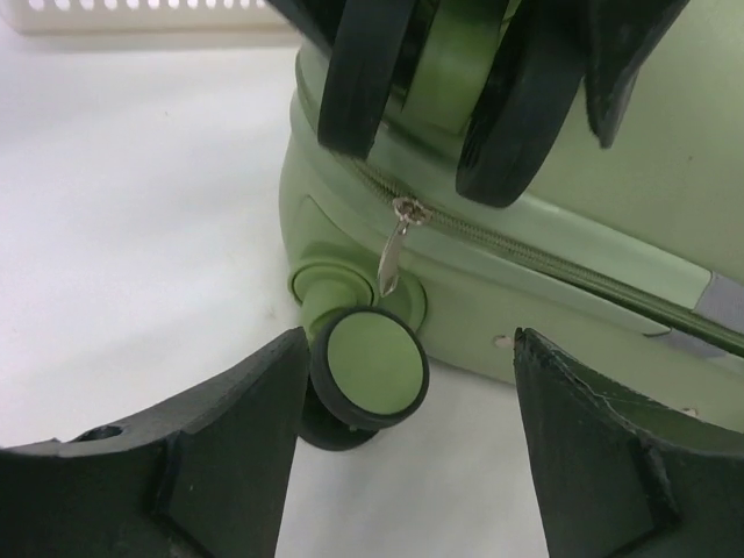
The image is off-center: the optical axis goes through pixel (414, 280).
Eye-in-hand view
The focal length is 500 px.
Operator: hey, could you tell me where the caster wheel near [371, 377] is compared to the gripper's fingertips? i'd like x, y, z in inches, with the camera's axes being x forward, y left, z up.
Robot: (2.6, 0.7, -1.0)
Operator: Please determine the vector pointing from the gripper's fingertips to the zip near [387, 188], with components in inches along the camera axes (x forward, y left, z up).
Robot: (1.4, 0.3, 2.0)
